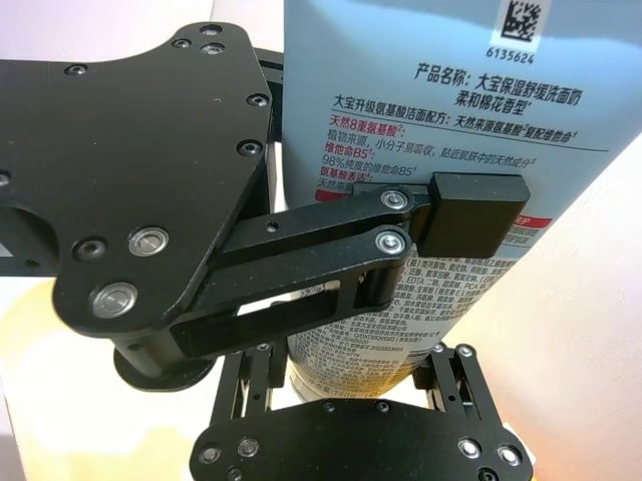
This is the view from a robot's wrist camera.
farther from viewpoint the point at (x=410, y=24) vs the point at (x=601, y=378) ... the point at (x=601, y=378)
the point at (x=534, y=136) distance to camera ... 3 in
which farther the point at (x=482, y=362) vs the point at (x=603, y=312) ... the point at (x=482, y=362)
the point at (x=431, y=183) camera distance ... 3 in
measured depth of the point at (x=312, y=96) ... 3 in
